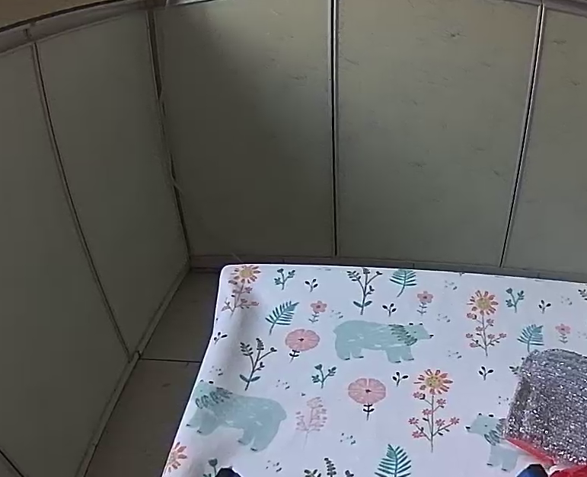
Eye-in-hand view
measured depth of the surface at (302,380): 280 millimeters
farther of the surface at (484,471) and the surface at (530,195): the surface at (530,195)
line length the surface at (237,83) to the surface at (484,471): 902 millimeters
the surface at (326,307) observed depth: 333 millimeters
